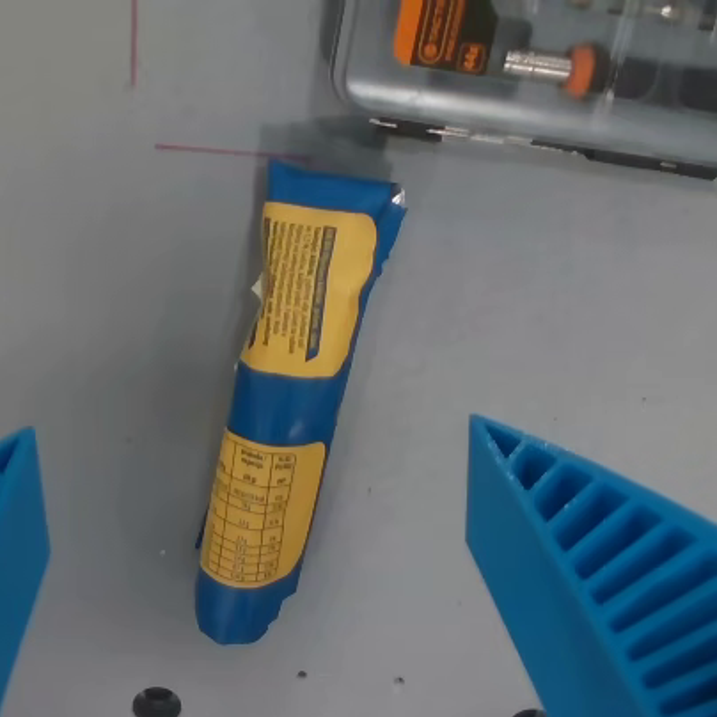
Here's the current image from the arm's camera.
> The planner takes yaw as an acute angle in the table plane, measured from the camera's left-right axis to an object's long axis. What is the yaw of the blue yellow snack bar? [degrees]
77°
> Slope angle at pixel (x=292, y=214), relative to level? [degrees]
32°
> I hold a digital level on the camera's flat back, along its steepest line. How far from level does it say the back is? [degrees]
22°
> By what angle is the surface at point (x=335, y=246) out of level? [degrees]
5°
